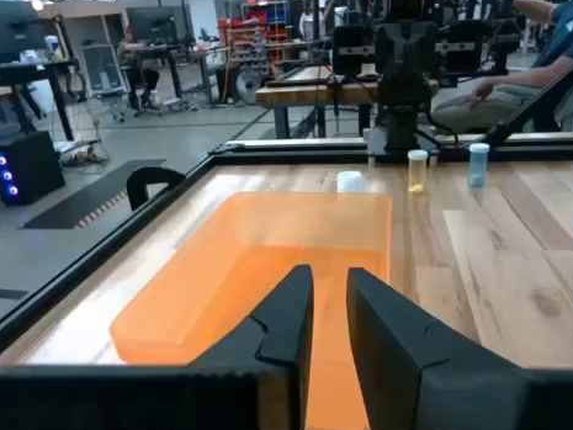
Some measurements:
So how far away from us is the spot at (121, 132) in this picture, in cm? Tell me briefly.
The camera is separated from the spot at (121, 132) by 451.7 centimeters.
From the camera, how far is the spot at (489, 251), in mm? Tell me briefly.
The spot at (489, 251) is at a depth of 432 millimeters.
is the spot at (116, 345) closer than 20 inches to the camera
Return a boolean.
true
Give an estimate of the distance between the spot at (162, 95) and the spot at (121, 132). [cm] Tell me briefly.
A string stretched from the spot at (162, 95) to the spot at (121, 132) would measure 87.3 centimeters.
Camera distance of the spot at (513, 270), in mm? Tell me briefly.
The estimated depth of the spot at (513, 270) from the camera is 397 millimeters.
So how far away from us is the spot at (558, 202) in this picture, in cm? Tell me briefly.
Measured from the camera, the spot at (558, 202) is 52.0 centimeters away.
